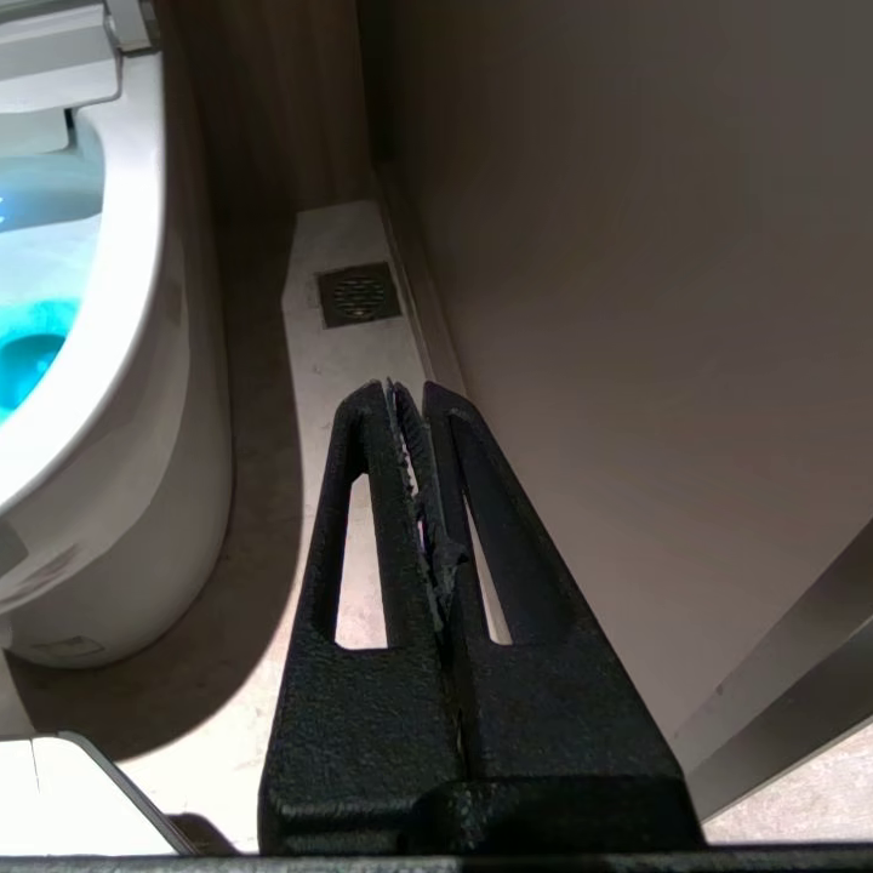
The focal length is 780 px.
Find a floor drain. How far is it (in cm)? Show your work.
Location: (358, 295)
Opposite edges: (322, 302), (393, 287)
Size in the image = √((393 − 322)² + (302 − 287)²) = 73 px
Physical size ≈ 9.8 cm
Depth = focal length × physical size ÷ size in the image = 780 × 9.8 ÷ 73 = 104.7 cm
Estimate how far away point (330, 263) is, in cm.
108.1
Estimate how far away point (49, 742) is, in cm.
48.0
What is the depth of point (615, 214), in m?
0.32
